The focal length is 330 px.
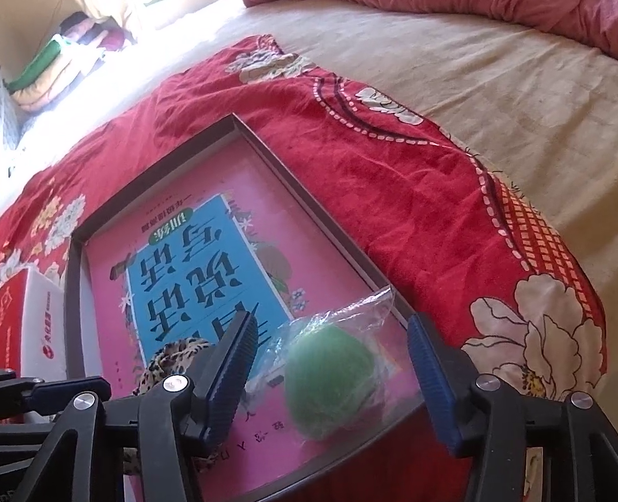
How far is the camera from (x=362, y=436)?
127 millimetres

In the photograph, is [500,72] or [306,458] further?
[500,72]

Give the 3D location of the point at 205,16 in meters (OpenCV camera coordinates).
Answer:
(-0.453, -0.958, 1.074)

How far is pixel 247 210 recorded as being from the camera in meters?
0.262

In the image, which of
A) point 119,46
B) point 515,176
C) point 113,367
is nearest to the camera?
point 515,176

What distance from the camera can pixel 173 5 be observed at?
6.629 ft

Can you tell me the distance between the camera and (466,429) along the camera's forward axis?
6.4 cm

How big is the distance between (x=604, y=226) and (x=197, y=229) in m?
0.310

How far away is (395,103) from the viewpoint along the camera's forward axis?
0.267 meters

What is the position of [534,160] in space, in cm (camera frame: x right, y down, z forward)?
(16.8, -6.6, 19.9)

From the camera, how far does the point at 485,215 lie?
18.0 cm

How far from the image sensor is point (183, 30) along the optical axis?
1.050 meters

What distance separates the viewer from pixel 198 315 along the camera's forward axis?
21.9 cm

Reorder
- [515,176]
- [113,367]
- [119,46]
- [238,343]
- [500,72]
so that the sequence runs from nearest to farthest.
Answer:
[238,343] → [515,176] → [113,367] → [500,72] → [119,46]

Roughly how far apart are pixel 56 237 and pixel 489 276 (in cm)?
53.2

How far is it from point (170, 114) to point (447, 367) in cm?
48.4

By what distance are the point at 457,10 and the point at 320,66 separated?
0.259 m

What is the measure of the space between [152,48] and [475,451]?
1.454m

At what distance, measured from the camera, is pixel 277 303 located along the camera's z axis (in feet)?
0.674

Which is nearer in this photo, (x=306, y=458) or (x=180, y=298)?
(x=306, y=458)

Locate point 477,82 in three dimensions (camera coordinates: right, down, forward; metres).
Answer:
(0.168, -0.170, 0.270)

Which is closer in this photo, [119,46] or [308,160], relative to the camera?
[308,160]

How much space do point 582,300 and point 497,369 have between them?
0.068m
